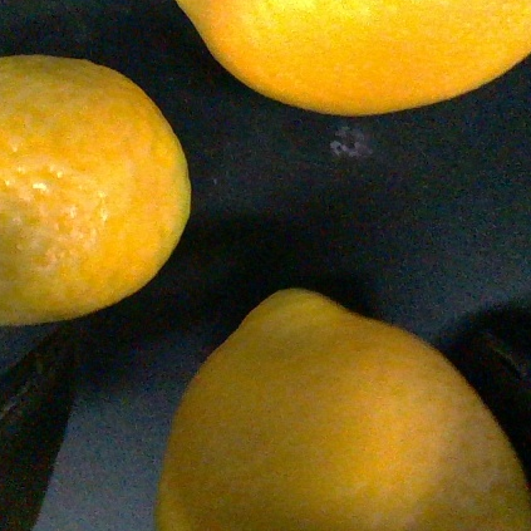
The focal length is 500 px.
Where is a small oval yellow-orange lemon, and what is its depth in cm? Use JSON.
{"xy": [332, 431], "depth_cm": 6.7}
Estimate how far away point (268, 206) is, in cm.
12.4
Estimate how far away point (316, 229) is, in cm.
12.3
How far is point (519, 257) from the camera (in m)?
0.12
